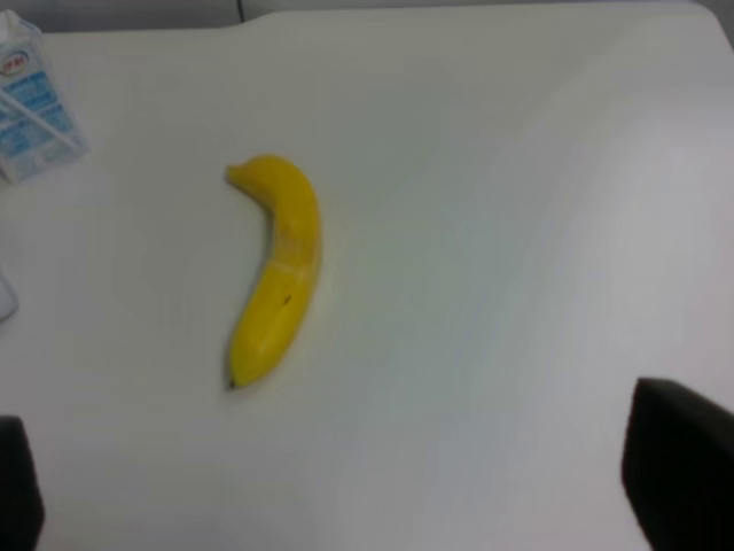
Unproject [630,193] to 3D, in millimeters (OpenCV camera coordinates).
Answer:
(178, -68, 492)

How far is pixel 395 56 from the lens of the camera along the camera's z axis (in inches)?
22.95

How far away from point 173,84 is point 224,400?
289 millimetres

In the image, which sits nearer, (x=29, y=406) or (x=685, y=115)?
(x=29, y=406)

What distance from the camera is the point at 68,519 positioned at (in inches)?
14.56

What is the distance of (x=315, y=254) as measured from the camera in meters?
0.440

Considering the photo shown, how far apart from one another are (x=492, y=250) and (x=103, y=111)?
32.1cm

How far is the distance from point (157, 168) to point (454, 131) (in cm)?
22.1

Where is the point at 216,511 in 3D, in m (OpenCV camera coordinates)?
(-0.083, 0.115, 0.371)

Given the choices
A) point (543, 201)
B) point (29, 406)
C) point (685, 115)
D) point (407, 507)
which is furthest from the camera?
point (685, 115)

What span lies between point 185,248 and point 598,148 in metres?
0.303

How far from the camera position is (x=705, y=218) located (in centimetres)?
47.8

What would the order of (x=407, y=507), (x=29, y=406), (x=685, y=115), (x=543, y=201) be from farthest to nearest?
(x=685, y=115), (x=543, y=201), (x=29, y=406), (x=407, y=507)

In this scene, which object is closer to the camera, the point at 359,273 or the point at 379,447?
the point at 379,447

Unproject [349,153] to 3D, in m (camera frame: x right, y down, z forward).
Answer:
(-0.019, -0.102, 0.521)

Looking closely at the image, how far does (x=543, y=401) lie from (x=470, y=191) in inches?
6.50

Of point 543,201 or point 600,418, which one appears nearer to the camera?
point 600,418

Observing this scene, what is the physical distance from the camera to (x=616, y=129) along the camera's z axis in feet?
1.735

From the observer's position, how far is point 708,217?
47.8 cm

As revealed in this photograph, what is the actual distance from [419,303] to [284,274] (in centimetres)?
8.6

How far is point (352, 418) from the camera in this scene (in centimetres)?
39.9

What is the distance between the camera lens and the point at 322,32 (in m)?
0.603

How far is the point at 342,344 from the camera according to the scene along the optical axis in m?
0.427
